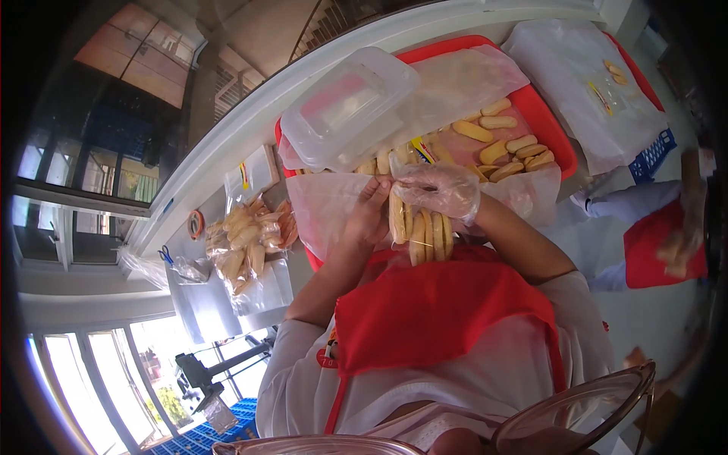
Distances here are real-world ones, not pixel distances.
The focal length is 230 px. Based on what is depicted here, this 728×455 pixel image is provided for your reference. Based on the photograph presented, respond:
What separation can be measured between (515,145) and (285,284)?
677 millimetres

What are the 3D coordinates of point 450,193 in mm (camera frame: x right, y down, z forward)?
(108, -48, 291)

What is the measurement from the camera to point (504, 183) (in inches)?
13.64

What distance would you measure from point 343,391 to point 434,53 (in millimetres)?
657

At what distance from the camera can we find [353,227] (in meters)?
0.36

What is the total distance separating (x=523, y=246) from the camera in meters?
0.28

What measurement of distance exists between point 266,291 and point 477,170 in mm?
621

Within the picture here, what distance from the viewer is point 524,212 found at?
1.115 feet

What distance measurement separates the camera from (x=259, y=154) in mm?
606

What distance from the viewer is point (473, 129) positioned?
1.538 feet

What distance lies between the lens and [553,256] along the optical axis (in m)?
0.27

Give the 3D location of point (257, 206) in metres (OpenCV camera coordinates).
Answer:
(-0.312, -0.064, 0.595)

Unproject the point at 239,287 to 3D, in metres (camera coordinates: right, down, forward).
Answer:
(-0.374, 0.169, 0.583)

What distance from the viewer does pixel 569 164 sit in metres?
0.32

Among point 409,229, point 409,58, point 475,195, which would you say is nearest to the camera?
point 475,195

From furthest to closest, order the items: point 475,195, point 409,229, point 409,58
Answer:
point 409,58
point 409,229
point 475,195

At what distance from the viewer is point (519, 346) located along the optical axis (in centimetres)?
16.4

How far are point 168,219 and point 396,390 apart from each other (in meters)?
1.03

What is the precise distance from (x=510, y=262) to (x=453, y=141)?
31.9cm

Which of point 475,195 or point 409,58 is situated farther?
point 409,58

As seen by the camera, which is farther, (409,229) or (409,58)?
(409,58)

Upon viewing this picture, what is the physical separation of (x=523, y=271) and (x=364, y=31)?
2.076 feet
